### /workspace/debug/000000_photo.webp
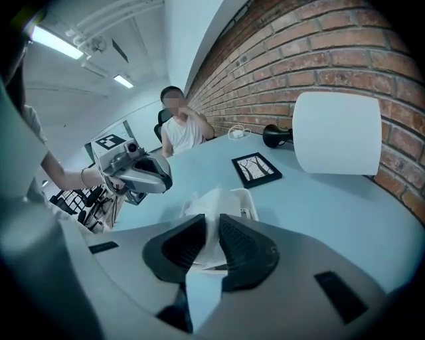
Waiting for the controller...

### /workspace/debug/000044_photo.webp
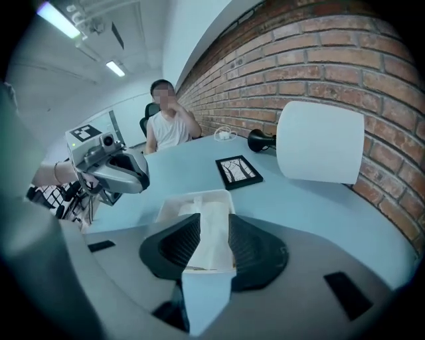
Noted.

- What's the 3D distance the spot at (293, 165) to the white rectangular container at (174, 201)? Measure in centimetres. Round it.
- About 26 centimetres.
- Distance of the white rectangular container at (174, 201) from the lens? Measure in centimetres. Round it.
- About 19 centimetres.
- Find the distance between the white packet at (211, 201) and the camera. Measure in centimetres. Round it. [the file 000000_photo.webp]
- About 13 centimetres.
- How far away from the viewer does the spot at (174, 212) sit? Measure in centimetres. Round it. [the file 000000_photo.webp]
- About 26 centimetres.
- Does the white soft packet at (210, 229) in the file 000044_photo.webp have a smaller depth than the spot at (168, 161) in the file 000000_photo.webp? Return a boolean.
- True
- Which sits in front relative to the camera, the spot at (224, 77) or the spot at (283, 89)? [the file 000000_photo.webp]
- The spot at (283, 89).
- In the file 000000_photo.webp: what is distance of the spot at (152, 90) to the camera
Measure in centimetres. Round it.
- About 323 centimetres.
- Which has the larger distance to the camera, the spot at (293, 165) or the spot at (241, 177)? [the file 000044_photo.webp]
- The spot at (241, 177).
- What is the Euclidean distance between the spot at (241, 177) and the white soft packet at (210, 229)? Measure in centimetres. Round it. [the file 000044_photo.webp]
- About 17 centimetres.
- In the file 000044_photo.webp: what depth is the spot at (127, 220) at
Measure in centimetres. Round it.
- About 21 centimetres.
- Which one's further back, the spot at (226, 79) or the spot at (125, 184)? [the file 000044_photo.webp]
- The spot at (226, 79).
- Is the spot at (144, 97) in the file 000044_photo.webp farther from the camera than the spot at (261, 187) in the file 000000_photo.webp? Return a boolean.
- True
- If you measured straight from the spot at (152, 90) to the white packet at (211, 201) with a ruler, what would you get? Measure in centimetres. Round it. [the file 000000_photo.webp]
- About 513 centimetres.
